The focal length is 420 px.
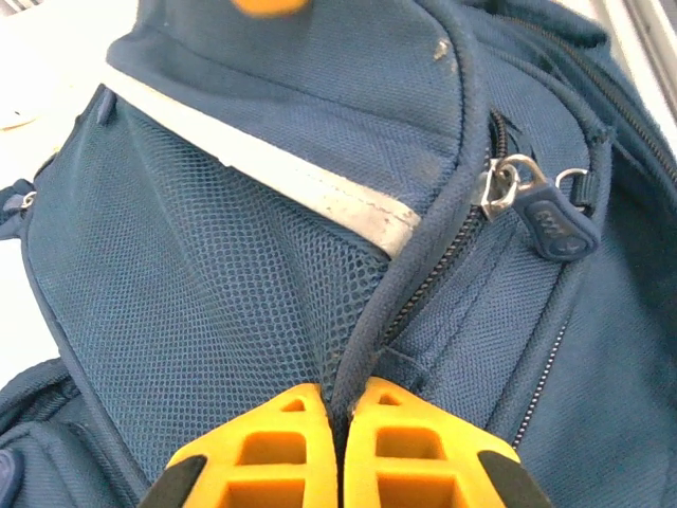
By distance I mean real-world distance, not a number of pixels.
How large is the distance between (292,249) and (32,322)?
0.899ft

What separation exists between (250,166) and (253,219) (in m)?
0.015

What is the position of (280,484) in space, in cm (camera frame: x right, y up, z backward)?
(-0.8, -3.2, -5.8)

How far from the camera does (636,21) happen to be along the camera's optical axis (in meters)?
0.248

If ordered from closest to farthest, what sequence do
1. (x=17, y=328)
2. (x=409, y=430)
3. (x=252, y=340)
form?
1. (x=409, y=430)
2. (x=252, y=340)
3. (x=17, y=328)

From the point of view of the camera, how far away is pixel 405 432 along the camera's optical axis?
0.071 meters

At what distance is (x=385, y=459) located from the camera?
6.0 centimetres

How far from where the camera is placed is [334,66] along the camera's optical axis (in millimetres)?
106

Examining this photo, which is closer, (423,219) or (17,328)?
(423,219)

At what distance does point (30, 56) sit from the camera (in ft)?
1.385

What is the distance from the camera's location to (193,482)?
0.056 metres

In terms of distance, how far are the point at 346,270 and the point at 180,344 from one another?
62 mm

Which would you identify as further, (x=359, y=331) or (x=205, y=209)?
(x=205, y=209)

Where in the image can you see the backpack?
[212, 286]

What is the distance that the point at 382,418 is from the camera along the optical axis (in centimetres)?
7.3

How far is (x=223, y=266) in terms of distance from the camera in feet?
0.365

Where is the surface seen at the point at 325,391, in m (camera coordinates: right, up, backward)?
(-0.002, -0.028, -0.083)

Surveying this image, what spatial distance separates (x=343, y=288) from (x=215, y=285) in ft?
0.137
